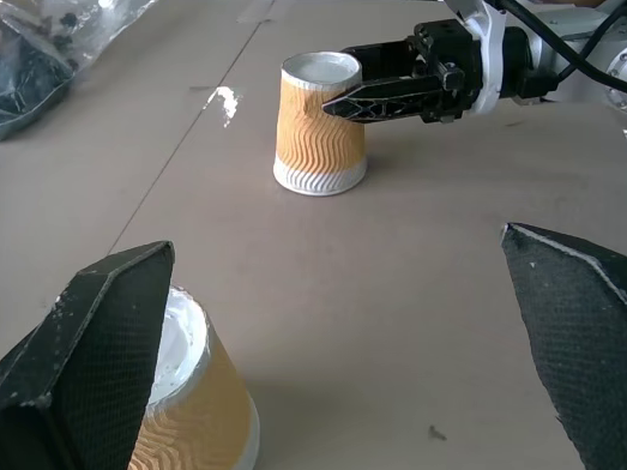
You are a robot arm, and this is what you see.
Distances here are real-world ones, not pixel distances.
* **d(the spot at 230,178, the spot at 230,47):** 240 mm
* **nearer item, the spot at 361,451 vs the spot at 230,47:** the spot at 361,451
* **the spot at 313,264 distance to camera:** 303 mm
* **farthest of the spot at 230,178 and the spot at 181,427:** the spot at 230,178
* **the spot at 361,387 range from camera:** 240 mm
